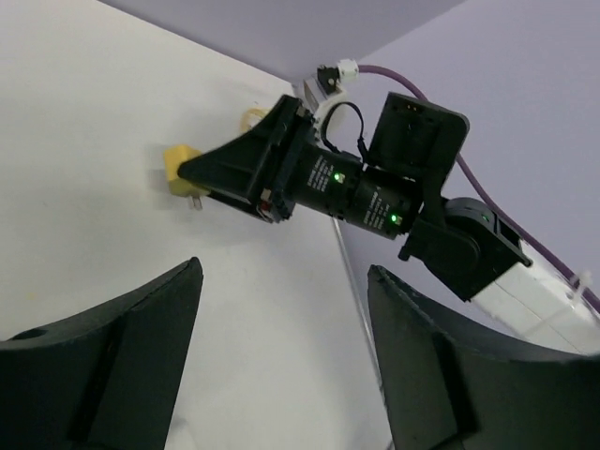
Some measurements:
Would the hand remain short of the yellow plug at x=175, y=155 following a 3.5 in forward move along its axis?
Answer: yes
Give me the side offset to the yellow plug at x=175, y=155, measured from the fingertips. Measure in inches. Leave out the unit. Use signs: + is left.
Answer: 4.5
